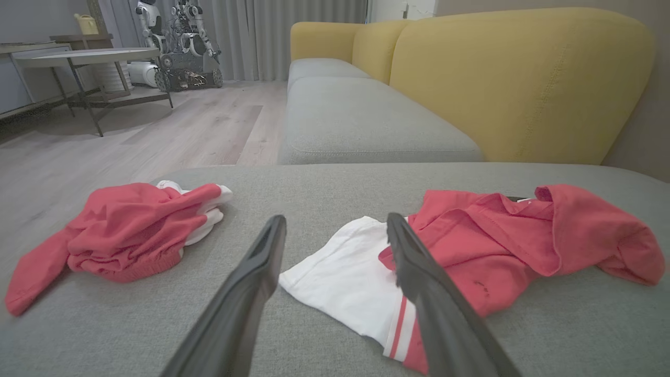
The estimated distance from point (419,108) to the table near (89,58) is 182.9 centimetres.
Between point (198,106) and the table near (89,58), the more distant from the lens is point (198,106).
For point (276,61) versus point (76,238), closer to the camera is point (76,238).
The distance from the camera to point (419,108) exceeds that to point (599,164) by 25.7 centimetres.
